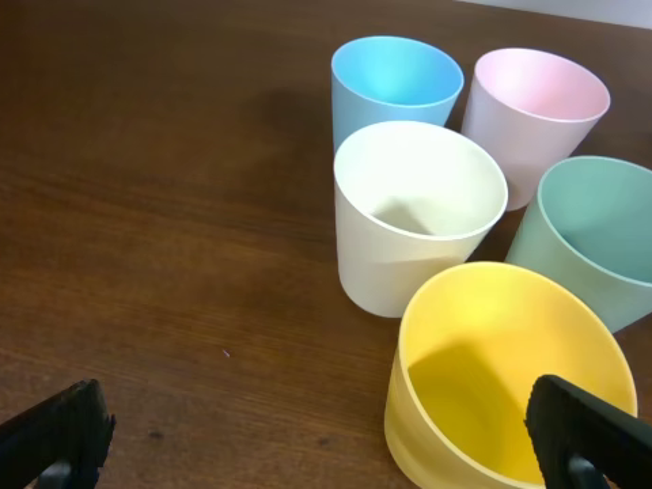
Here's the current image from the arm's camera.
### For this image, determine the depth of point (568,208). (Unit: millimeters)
The depth is 232 mm.

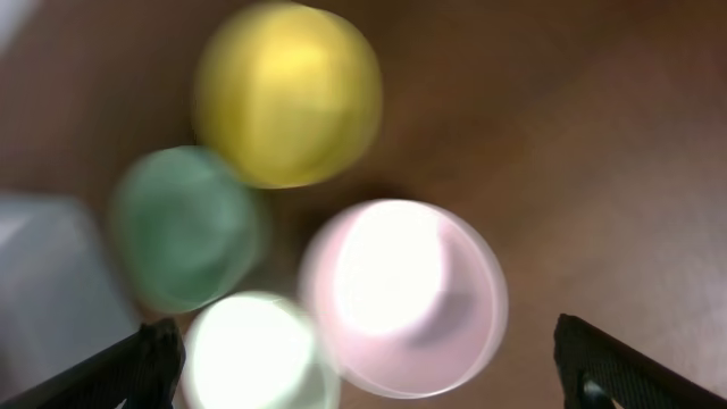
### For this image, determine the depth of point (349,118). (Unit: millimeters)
The depth is 274 mm.

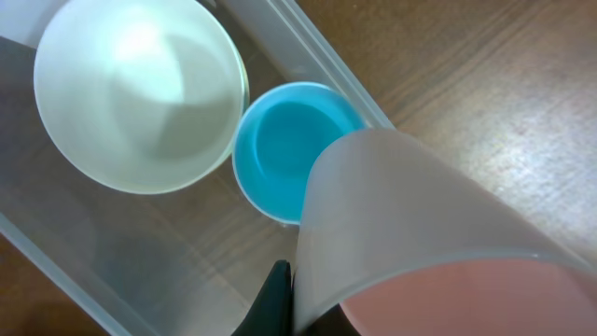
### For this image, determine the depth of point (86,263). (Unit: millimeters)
The depth is 263 mm.

